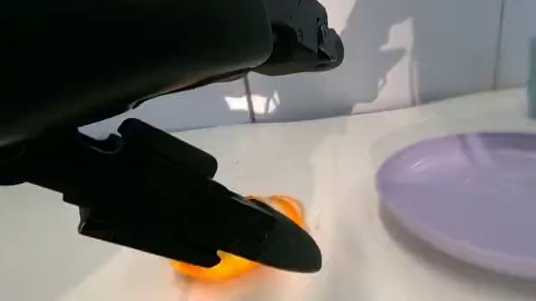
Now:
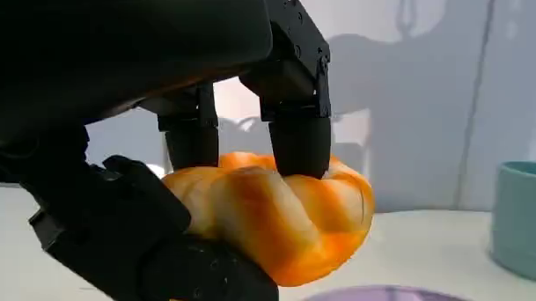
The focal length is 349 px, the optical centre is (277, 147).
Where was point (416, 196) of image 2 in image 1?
[459, 85]
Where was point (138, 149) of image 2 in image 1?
[221, 91]
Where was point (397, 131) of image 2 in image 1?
[436, 31]
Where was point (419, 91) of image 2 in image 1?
out of view
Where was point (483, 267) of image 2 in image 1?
[525, 122]
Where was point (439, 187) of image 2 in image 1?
[478, 73]
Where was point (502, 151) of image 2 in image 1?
[532, 30]
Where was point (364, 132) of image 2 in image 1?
[408, 37]
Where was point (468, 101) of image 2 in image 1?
out of view
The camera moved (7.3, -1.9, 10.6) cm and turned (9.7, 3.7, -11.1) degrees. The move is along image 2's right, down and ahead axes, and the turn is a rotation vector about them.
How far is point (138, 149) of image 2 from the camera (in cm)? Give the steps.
Match in image 1: (221, 91)
Lens distortion: small
Corrected for the turn = (221, 91) rotated by (-9.7, -3.7, 11.1) degrees = (205, 138)
Shift in x = 205 - 138 = 67 px
Pixels from centre = 205 - 277 = -72 px
Depth = (focal length × move right - pixels from centre × move ahead) / shift = (349 × 7.3 - (-72) × 10.6) / 67 = (2547.7 - (-763.2)) / 67 = 3310.9 / 67 = 49.4 cm
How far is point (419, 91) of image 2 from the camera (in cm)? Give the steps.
Match in image 1: out of view, so can't triangulate
Depth by eye ≈ 45.8 cm
